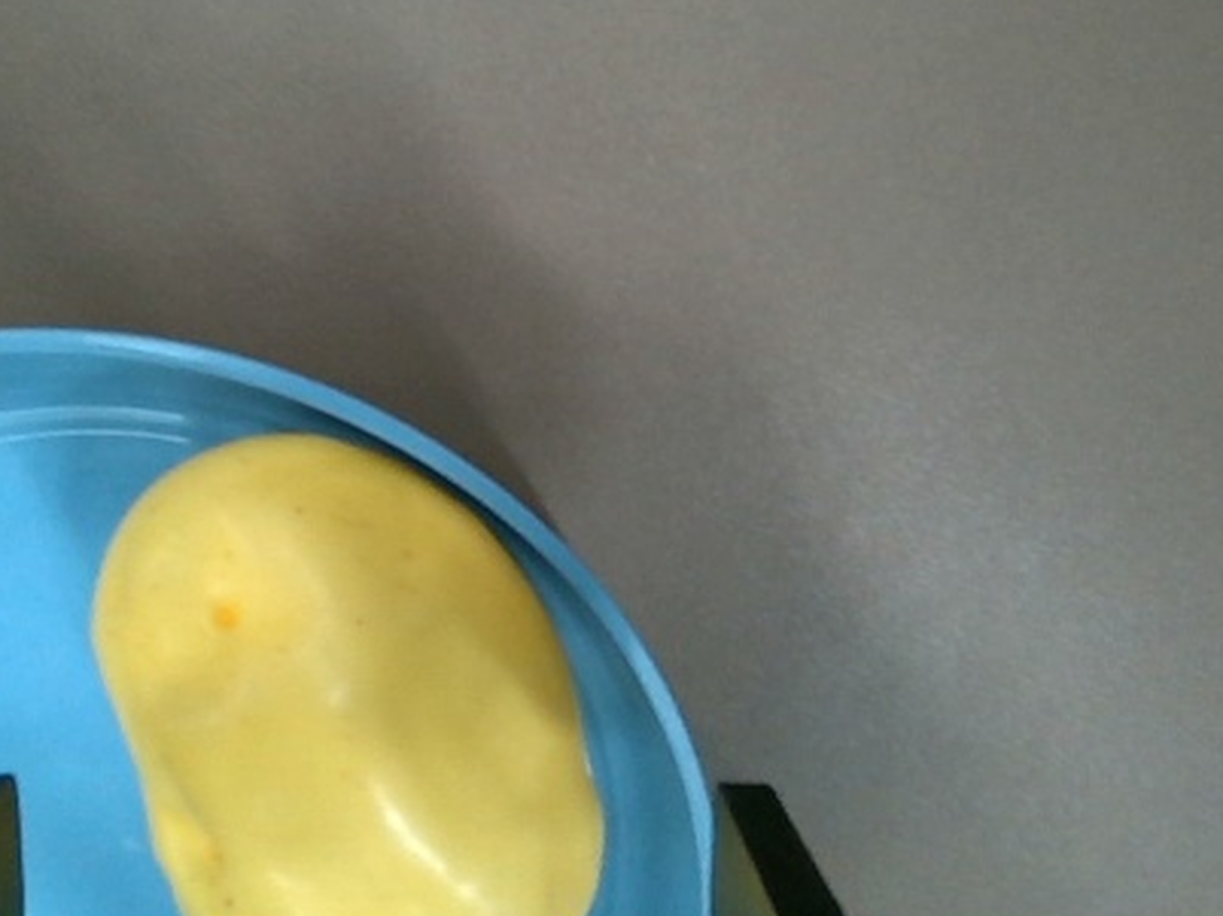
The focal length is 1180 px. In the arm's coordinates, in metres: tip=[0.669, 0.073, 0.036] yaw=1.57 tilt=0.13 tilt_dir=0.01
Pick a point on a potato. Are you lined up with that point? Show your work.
Potato: pixel (348, 744)
Going straight down, the gripper lands at: (377, 807)
Gap right in the picture ≈ -0.002 m
Gap up in the picture ≈ 0.019 m
Picture right, in the arm's axes = (cos(yaw), sin(yaw)) = (cos(1.57), sin(1.57)) = (0.001, 1.000)
Picture up, in the arm's axes = (-sin(yaw), cos(yaw)) = (-1.000, 0.001)
Move = gap right × picture right + gap up × picture up = -0.002 × (0.001, 1.000) + 0.019 × (-1.000, 0.001) = (-0.019, -0.002) m
Goal = tip + move = (0.669, 0.073) + (-0.019, -0.002) = (0.650, 0.071) m
Distance to move = √((-0.019)² + (-0.002)²) = 0.019 m
Lined up (within 0.02 m)? 0.019 < 0.02, so yes
